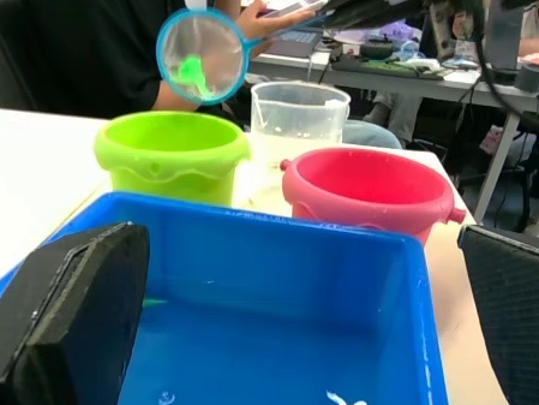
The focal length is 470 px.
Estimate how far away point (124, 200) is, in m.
0.285
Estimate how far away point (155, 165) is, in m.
0.318
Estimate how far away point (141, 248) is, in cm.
9.2
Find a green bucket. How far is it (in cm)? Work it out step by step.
Pixel: (179, 168)
Edges: (95, 142), (238, 164)
Apparent size = √((238 - 95)² + (164 - 142)²) = 145 px
True size ≈ 10.5 cm
Distance = focal length × true size / apparent size = 470 × 10.5 / 145 = 34.0 cm
